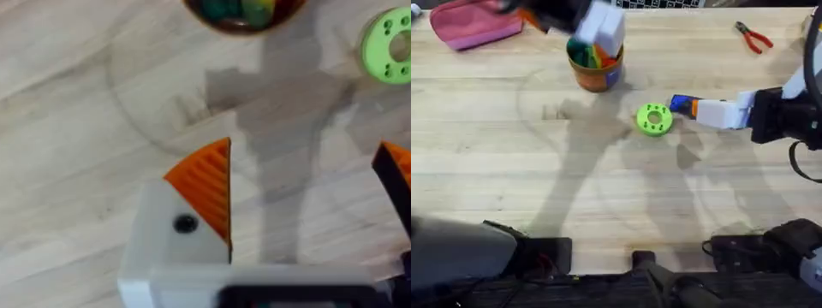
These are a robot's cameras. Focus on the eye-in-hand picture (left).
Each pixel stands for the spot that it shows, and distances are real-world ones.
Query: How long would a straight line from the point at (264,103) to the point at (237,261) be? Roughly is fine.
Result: 246 millimeters
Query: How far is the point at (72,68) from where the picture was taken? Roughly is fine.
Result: 443 millimeters
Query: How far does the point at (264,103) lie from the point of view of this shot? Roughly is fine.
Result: 422 millimeters
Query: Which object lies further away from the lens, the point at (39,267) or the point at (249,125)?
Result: the point at (39,267)
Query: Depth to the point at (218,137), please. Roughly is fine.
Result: 439 millimeters
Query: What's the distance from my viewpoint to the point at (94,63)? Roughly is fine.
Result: 438 millimeters
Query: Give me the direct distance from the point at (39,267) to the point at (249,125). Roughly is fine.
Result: 406 millimeters
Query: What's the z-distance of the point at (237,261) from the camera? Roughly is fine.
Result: 482 millimeters
